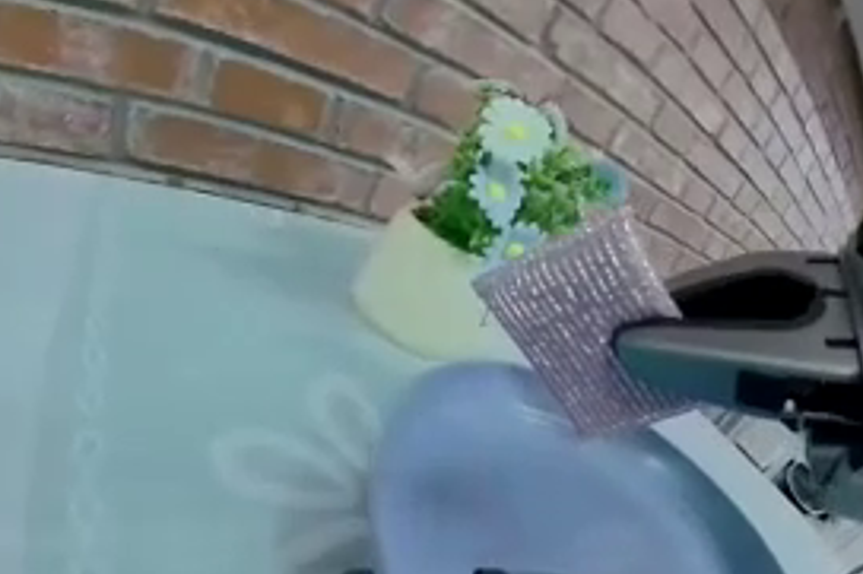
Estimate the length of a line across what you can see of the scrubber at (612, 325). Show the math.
Physical span ≈ 7.2 cm
Edges: (533, 369), (670, 295)
Apparent span = √((670 - 533)² + (369 - 295)²) = 156 px
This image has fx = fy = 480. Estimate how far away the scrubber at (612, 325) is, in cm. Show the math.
Distance from the camera = focal length · physical span / apparent span = 480 · 7.2 / 156 = 22.2 cm
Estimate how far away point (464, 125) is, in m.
0.477
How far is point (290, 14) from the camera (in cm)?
33.6
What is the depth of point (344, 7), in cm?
35.1
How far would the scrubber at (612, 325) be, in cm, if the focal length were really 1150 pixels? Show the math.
Distance from the camera = focal length · physical span / apparent span = 1150 · 7.2 / 156 = 53.1 cm
